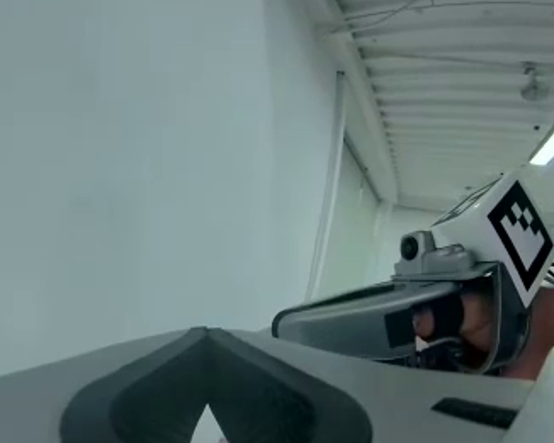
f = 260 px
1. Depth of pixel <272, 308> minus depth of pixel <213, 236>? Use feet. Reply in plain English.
By about 1.5 feet.
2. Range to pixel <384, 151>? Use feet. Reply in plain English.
Pixel <384, 151> sits about 10.2 feet away.
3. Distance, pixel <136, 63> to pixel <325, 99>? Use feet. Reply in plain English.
4.3 feet or so.
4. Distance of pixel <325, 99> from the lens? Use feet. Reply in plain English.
Close to 5.1 feet.
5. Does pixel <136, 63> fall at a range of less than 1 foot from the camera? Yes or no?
no
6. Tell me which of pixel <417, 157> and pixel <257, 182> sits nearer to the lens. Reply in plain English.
Pixel <257, 182> is closer to the camera.
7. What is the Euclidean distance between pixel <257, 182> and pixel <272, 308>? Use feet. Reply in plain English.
Just about 2.1 feet.
